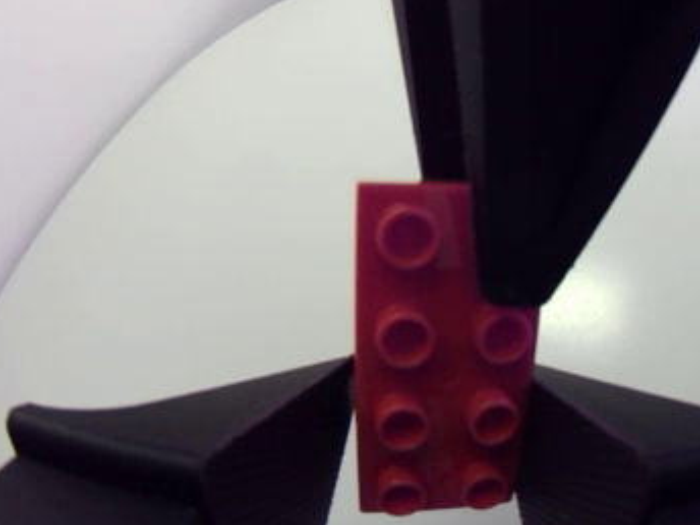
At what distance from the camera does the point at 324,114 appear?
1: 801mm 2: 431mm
2: 431mm
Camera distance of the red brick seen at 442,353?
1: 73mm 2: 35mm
1: 73mm
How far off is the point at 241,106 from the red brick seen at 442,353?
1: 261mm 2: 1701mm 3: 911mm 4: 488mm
4: 488mm
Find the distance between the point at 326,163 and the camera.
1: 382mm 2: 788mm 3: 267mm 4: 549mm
1: 382mm
